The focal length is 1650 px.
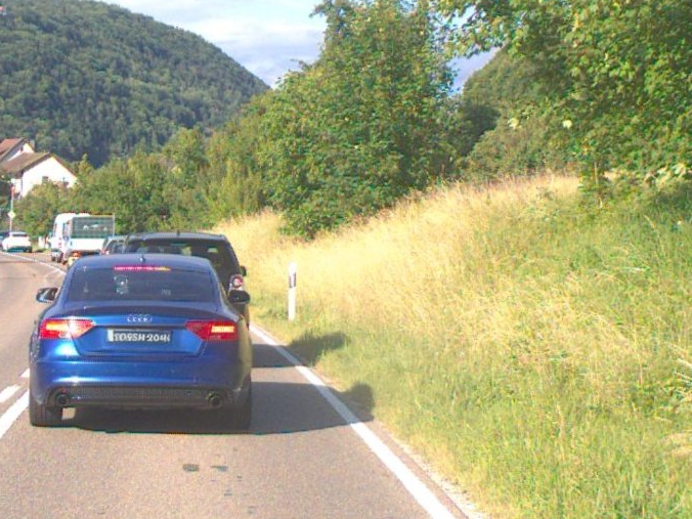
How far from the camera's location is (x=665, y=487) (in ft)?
30.1

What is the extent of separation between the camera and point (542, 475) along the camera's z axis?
9.45 m

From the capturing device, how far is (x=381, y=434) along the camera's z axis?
526 inches

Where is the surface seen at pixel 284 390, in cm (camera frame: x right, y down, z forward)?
(-65, 130, 1731)

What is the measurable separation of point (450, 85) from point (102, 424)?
4213cm

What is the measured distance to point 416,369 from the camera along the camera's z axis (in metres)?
17.2

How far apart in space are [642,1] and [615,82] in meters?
4.68

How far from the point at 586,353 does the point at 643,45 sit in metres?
7.97

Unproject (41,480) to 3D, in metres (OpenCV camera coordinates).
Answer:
(-1.92, 1.33, 10.34)

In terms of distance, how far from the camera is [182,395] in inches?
496

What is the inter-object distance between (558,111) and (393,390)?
364 inches

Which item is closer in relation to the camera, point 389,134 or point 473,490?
point 473,490

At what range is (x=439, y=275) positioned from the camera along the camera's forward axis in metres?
28.6

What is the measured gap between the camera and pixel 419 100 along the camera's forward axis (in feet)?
170

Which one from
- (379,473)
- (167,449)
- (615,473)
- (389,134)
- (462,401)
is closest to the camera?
(615,473)

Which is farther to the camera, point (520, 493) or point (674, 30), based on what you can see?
point (674, 30)

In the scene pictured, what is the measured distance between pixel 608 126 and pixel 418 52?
101 ft

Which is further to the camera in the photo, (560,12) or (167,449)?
(560,12)

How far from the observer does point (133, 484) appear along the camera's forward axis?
10.3 metres

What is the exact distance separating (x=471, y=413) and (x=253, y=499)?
3.26 meters

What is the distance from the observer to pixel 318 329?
1005 inches

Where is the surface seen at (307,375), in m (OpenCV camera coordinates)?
(-0.46, 1.28, 19.30)

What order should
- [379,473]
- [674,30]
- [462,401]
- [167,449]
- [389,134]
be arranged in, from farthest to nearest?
[389,134] > [674,30] > [462,401] > [167,449] > [379,473]
